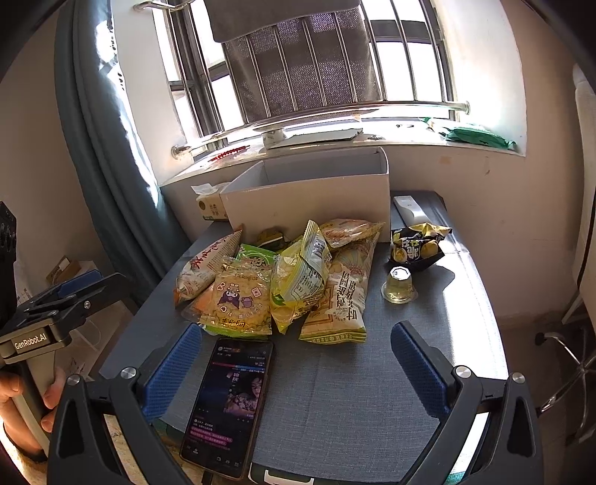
Question: Check which of the jelly cup located at (399,285) and the lit phone located at (231,407) is farther from the camera.
Answer: The jelly cup

Question: Which has more distance from the camera: the open grey-white box located at (309,202) or the yellow corn-snack packet located at (238,299)?
Answer: The open grey-white box

Question: Find the distance between the jelly cup located at (399,285) and the open grey-white box located at (309,202). Round it.
Answer: 19 centimetres

Question: For this image, determine the depth of the yellow-green bag located at (298,280). Round it.
Answer: 22 centimetres

Question: Tell me the distance from the viewpoint to pixel (239,449). Round it.
Answer: 15 centimetres

Question: Does the gap between the lens and the blue-grey tablecloth located at (354,392) exceed 9 centimetres? Reply YES or NO.
Answer: YES

Question: From where the camera is, is the white remote located at (410,211) the more distant one compared to pixel (413,91)? Reply YES or NO.
Answer: NO

